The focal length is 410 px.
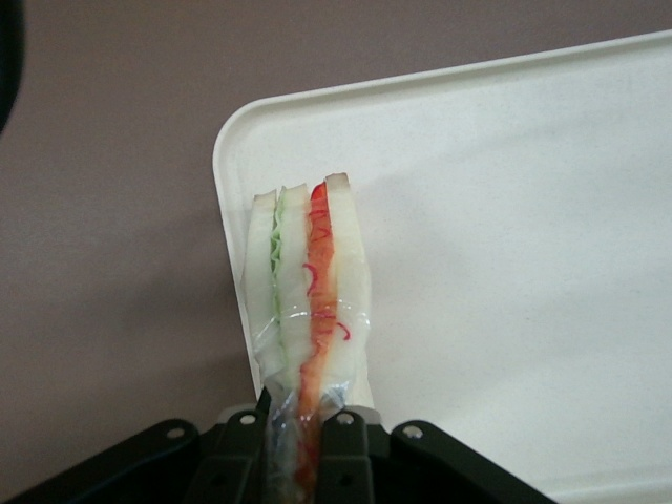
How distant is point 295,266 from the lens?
6.27 inches

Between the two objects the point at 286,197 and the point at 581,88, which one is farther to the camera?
the point at 581,88

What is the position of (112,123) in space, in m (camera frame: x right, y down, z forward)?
(-0.130, -0.077, 0.233)

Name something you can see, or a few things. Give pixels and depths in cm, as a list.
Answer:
- sandwich (307, 294): 15.2 cm

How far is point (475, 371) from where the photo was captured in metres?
0.24

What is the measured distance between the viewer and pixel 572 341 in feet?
0.79

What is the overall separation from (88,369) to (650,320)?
339 millimetres

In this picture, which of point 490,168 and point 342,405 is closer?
point 342,405

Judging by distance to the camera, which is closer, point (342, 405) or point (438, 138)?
point (342, 405)

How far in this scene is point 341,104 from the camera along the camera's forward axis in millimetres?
228

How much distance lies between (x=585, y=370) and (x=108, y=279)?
0.953 feet

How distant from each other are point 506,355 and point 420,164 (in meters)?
0.12

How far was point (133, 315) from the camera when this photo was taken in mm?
245

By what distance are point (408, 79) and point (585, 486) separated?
26.7 centimetres

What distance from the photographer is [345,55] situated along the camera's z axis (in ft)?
0.74

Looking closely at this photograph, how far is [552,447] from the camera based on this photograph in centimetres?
24.7

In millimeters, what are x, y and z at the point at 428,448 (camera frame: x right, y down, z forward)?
(23, 48, 102)

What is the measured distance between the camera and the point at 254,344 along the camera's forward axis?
150mm
